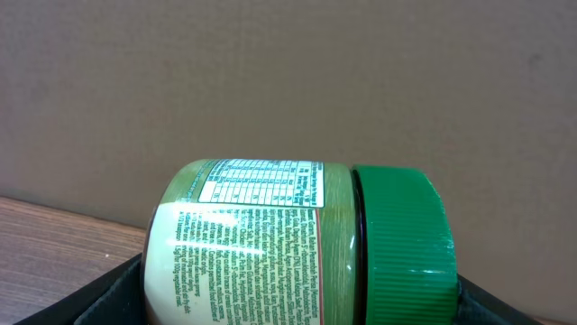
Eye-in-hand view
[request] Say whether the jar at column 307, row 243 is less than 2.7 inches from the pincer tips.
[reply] Yes.
